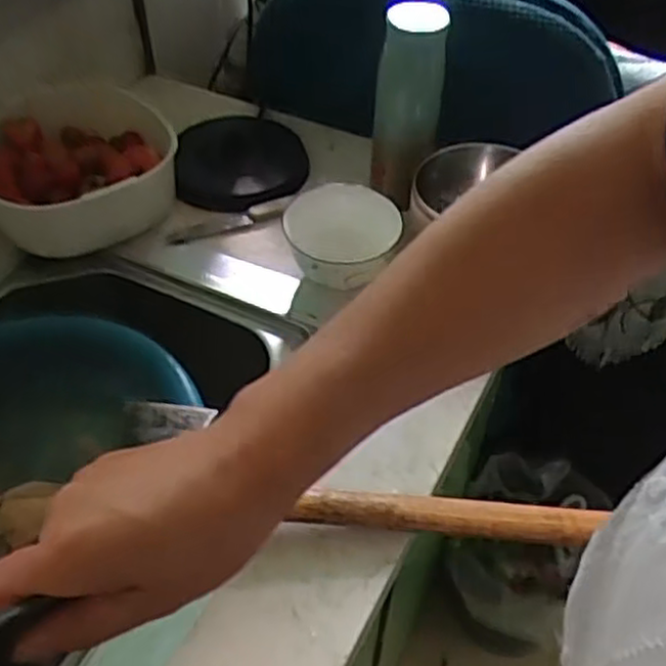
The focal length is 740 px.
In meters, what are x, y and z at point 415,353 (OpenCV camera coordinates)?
(0.034, 0.008, 0.303)

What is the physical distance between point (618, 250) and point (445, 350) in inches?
3.01

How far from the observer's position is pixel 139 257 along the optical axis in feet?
2.496

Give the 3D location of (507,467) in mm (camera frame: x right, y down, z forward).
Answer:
(272, 209, 1158)

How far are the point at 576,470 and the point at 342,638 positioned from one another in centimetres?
76.0

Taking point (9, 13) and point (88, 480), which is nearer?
point (88, 480)

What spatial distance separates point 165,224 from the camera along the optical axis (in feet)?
2.552

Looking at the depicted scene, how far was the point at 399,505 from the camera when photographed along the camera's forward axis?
540 millimetres

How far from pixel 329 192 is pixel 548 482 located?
0.682 metres

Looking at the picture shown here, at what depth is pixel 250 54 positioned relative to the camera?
1.059 metres

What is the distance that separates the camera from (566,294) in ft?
0.993

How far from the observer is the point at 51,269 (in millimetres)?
757

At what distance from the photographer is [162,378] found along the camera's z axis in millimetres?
662

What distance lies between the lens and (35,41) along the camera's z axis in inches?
33.82

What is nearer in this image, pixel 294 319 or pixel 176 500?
pixel 176 500

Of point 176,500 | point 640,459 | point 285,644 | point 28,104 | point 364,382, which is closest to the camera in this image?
point 176,500

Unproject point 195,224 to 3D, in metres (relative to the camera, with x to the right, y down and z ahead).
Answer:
(-0.145, -0.114, 0.786)

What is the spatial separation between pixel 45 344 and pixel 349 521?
347mm

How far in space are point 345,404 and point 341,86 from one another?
0.870 metres

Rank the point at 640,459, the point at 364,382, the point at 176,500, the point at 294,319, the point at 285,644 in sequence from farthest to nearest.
1. the point at 640,459
2. the point at 294,319
3. the point at 285,644
4. the point at 364,382
5. the point at 176,500

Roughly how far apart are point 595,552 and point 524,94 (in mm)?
629

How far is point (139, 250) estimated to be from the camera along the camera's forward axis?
767 mm

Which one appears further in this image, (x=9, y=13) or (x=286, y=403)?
(x=9, y=13)
